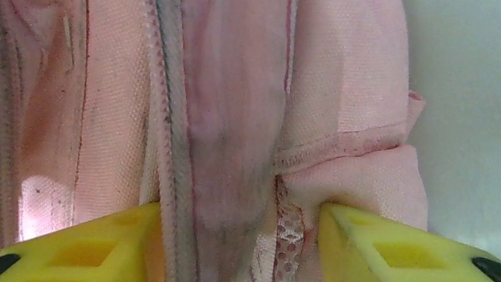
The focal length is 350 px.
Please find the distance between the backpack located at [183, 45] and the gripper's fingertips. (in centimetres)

5.0

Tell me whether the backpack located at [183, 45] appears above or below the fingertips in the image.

above

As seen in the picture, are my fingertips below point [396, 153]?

yes

